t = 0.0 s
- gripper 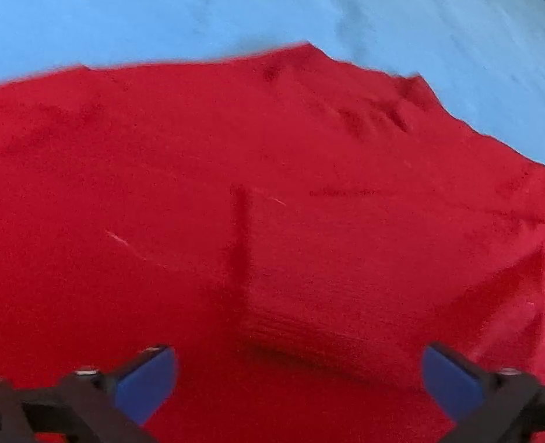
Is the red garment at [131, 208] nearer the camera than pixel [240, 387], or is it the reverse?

pixel [240, 387]

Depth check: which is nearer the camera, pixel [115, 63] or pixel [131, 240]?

pixel [131, 240]

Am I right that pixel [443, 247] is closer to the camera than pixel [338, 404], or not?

nope

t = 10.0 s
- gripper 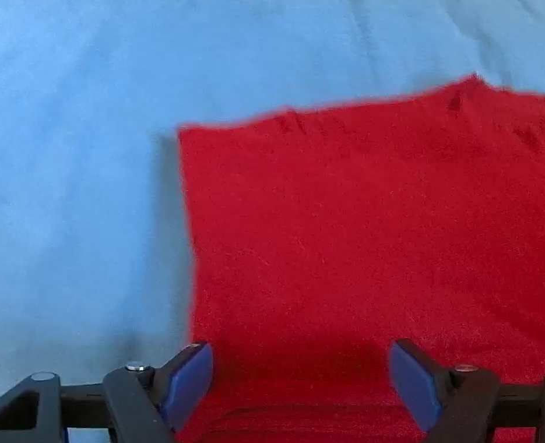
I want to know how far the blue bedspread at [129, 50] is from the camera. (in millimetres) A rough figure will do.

323

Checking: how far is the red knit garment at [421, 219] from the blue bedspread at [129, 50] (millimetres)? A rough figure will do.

266

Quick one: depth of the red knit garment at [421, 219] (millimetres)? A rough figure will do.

201

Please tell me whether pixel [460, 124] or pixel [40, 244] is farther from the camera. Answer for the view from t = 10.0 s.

pixel [460, 124]

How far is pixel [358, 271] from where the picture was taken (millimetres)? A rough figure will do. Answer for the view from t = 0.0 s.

195

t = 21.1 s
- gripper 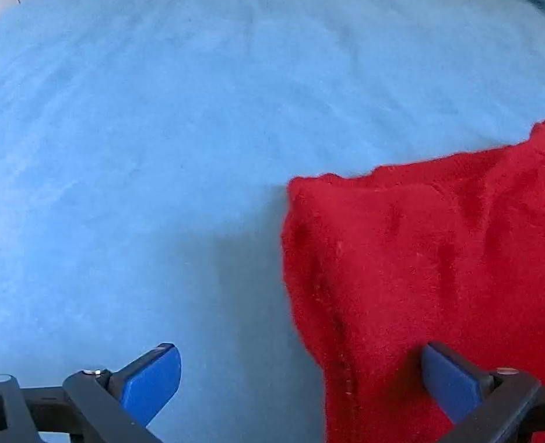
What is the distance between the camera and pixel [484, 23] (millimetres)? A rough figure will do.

535

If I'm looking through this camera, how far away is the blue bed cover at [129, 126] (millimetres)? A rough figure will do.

327

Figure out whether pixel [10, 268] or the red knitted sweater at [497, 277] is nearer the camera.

red knitted sweater at [497, 277]

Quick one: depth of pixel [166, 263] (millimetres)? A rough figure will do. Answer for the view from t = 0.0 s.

173

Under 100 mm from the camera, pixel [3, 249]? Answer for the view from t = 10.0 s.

nope

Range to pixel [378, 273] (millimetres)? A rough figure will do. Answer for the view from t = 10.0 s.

183

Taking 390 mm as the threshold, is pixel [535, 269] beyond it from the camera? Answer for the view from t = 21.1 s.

nope

